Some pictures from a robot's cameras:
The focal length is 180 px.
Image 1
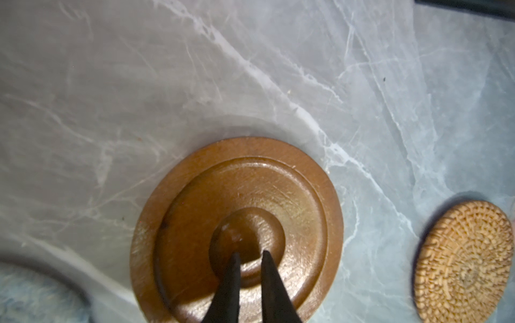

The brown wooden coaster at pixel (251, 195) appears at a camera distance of 3.6 in.
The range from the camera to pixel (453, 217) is 5.2 in.
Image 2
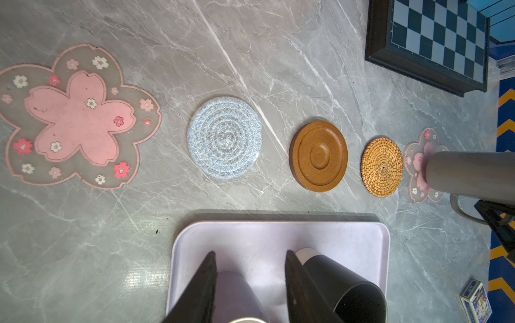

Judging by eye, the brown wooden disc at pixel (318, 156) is 11.9 in from the camera.
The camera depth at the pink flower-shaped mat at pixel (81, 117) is 8.0 in.
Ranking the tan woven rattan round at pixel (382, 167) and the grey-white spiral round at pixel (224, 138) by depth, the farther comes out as the tan woven rattan round.
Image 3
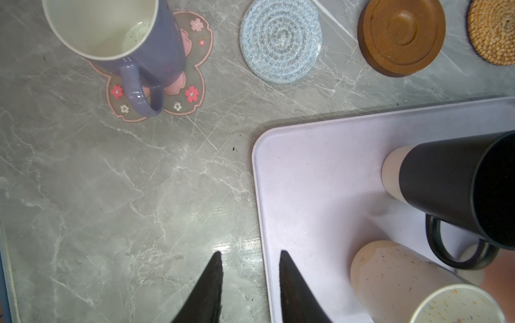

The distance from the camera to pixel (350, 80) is 9.4 in.
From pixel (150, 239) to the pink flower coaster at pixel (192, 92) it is 7.2 in.
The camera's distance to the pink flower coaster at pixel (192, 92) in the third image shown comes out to 8.9 in.
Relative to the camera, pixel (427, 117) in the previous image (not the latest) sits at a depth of 15.6 in.
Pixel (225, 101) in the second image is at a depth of 9.8 in.
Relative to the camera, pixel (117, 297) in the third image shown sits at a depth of 9.2 in.
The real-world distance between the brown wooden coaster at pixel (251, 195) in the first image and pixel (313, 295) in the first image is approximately 2.7 in.
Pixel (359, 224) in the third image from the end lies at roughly 4.7 in from the camera.
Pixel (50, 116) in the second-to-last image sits 7.7 in from the camera.
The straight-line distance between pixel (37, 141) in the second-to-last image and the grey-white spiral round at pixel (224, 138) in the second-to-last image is 7.9 in.
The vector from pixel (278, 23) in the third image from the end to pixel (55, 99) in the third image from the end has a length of 4.3 in.
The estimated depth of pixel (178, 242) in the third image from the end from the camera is 3.4 in.
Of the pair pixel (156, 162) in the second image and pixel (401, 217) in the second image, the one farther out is pixel (401, 217) in the second image.
